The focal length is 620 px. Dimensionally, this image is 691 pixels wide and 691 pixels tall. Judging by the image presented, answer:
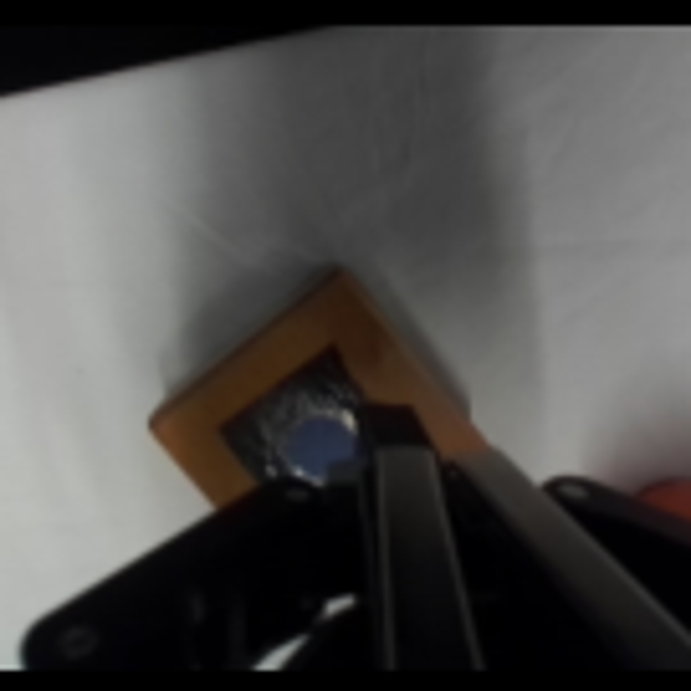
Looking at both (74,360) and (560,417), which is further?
(560,417)

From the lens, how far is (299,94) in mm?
225

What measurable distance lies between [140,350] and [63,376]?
33 mm

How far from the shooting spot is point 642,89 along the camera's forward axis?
0.236 m

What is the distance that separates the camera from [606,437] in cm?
25.9

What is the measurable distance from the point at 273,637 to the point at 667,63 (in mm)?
234

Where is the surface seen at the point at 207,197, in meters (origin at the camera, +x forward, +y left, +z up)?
(0.229, 0.052, 0.056)

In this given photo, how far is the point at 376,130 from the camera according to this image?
23.0cm

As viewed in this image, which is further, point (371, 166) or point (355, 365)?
point (371, 166)

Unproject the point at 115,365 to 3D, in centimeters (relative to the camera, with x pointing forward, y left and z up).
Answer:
(23.7, 9.2, -0.8)

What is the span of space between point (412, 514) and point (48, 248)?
0.190 meters

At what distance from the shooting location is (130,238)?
229 mm

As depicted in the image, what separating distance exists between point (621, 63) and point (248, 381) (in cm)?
17.2

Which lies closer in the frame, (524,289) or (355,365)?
(355,365)

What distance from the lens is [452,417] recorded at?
0.706 feet

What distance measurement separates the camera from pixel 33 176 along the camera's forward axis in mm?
222

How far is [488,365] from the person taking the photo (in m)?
0.250

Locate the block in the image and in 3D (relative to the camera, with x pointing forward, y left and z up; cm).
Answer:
[304,412], at (21.0, 1.4, -2.3)
